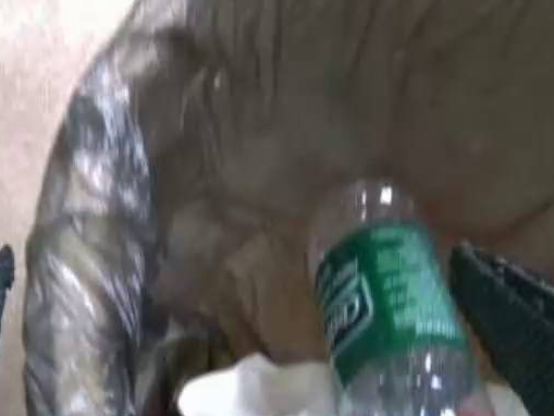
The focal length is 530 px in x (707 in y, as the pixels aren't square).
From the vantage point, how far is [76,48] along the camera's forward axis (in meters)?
0.464

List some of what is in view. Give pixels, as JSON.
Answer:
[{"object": "bottle", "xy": [402, 363]}]

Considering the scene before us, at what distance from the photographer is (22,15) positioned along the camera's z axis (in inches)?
18.30

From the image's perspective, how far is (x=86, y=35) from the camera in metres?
0.472

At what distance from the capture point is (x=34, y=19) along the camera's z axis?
467mm

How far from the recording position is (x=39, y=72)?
44.5cm
